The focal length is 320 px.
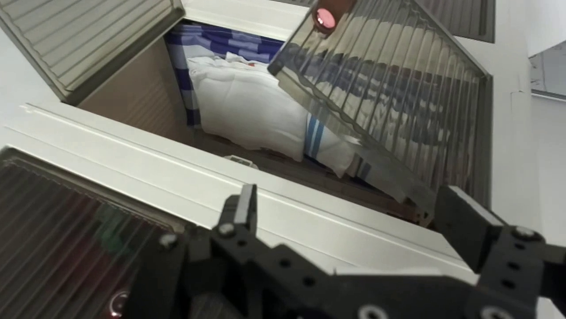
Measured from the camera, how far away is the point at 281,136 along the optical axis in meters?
0.512

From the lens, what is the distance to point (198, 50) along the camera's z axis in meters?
0.456

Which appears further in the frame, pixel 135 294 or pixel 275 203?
pixel 275 203

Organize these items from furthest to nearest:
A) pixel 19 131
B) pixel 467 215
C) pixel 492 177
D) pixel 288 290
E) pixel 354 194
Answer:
pixel 354 194, pixel 19 131, pixel 492 177, pixel 467 215, pixel 288 290

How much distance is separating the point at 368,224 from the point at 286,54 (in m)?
0.130

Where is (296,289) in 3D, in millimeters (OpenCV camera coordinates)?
(4, 33, 82)

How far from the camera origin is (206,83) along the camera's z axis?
18.51 inches

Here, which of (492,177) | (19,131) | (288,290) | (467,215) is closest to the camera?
(288,290)

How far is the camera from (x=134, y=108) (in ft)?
1.530

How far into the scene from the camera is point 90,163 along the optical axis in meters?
0.273

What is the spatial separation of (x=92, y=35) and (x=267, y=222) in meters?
0.275

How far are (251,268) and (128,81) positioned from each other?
1.394ft

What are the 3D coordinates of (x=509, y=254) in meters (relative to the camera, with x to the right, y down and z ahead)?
(0.068, 0.028, 0.097)

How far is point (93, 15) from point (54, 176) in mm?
175

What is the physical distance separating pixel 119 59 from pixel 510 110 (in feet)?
1.311

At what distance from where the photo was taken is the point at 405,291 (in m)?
0.090

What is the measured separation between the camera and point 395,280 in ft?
0.311

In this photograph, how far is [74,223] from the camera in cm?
25.5

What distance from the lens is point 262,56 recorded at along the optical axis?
428mm

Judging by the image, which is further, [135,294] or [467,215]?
[467,215]

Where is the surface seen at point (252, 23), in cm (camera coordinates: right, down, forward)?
(-3.7, -16.9, 40.6)

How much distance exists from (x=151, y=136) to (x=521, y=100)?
333mm
